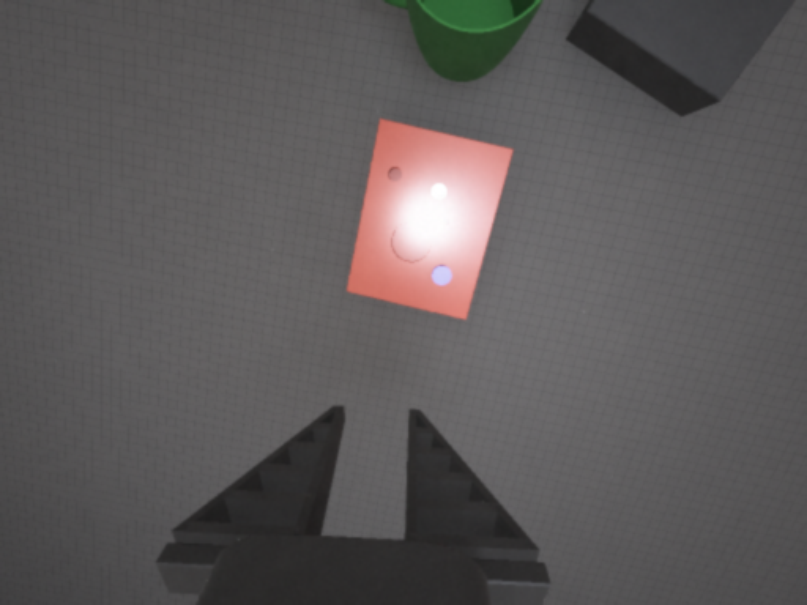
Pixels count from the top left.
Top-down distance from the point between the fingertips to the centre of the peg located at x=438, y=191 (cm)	11
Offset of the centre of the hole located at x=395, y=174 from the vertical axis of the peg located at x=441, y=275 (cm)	8
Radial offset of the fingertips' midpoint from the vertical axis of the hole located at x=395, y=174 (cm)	12
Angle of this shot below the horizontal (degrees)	77
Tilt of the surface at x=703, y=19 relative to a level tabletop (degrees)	0
